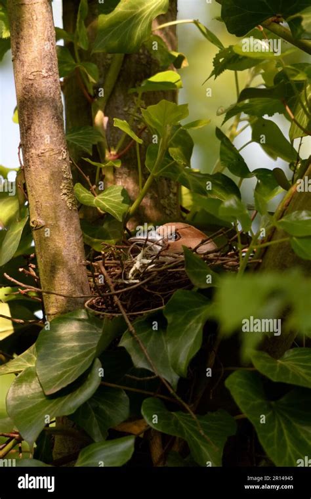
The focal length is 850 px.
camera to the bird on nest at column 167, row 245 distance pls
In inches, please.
25.3 inches
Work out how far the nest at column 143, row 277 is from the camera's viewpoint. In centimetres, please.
60.8 centimetres
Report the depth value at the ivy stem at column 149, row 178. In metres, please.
0.623 metres
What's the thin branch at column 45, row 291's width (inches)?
0.1 inches
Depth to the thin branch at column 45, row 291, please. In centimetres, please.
59.0 centimetres
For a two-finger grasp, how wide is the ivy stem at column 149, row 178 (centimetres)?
0.4 centimetres
